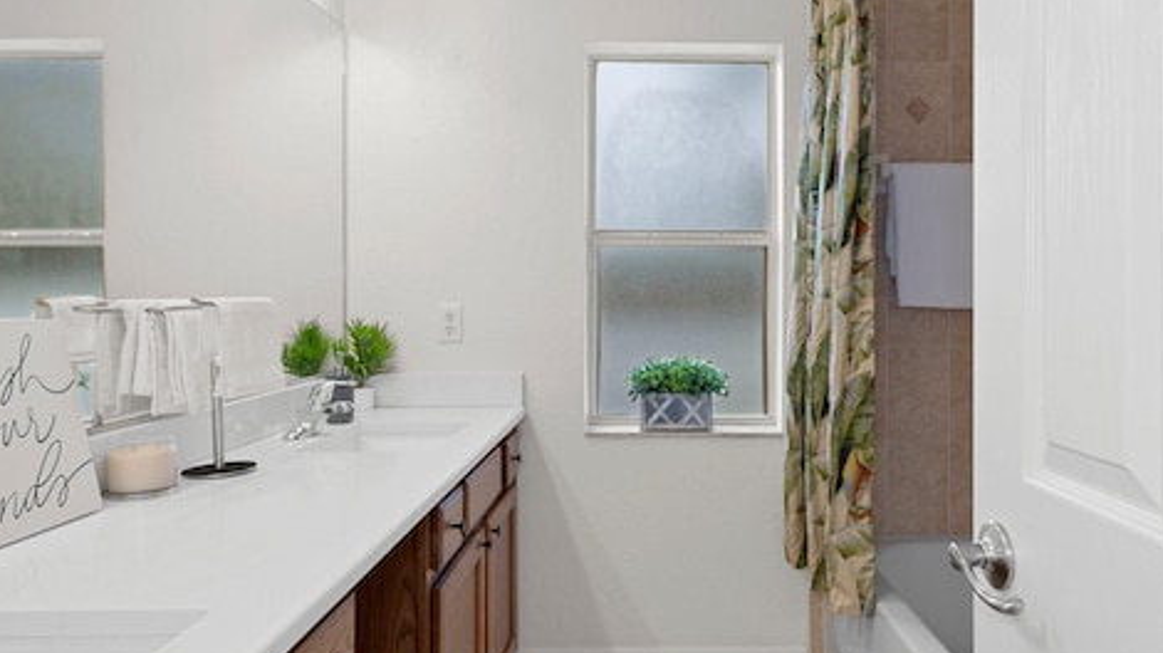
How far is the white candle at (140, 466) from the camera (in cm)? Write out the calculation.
Edges: (103, 469), (178, 469)
Physical span ≈ 13.2 cm
Span in pixels = 178 - 103 = 75 px
Focal length ≈ 820 px
Depth = focal length × physical span / span in pixels = 820 × 13.2 / 75 = 144.3 cm
